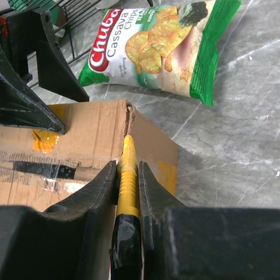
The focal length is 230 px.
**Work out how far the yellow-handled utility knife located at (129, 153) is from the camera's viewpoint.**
151 mm.

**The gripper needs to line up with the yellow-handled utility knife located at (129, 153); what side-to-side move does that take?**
Right 1 mm.

